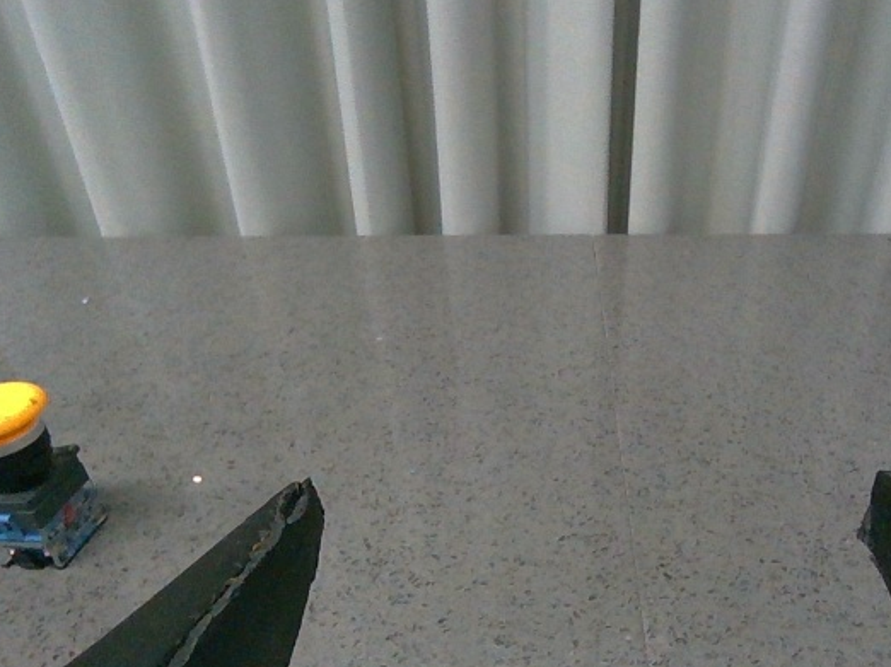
Q1. How far laterally do the gripper fingers have to travel to be aligned with the yellow cap, in centimetres?
A1. left by 21.7 cm

Q2. How far does the hand need to go straight ahead to be even with the yellow cap, in centimetres?
A2. 14.9 cm

